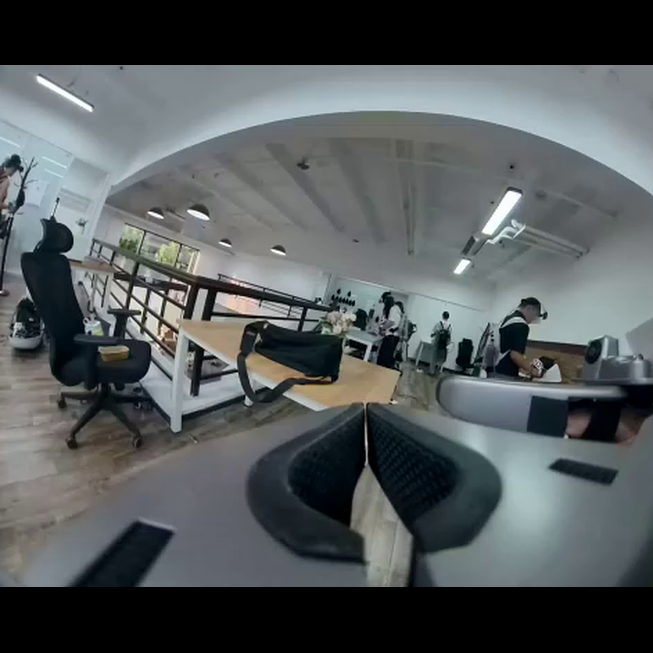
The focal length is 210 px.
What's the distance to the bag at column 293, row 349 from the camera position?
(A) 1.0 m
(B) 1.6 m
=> A
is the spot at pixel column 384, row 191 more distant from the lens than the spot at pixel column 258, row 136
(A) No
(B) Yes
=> B
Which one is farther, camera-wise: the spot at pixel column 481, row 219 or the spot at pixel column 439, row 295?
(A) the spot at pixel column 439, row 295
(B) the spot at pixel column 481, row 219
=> A
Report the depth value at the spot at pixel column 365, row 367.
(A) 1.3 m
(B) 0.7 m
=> A
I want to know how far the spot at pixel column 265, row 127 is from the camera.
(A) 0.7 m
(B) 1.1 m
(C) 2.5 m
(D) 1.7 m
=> B
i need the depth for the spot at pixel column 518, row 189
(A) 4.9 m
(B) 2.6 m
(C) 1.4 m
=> C
